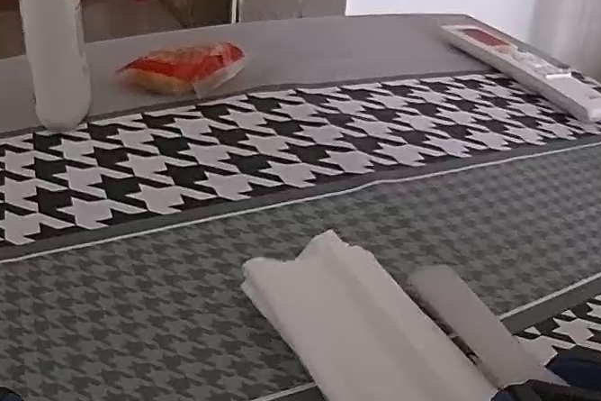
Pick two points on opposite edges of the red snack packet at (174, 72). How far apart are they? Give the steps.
Actual size ≈ 8.6 cm
Edge pixels: (122, 78), (243, 65)
Size in the image = √((243 − 122)² + (78 − 65)²) = 122 px
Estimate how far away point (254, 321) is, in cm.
20.9
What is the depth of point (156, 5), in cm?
325.4
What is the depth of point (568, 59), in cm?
171.6
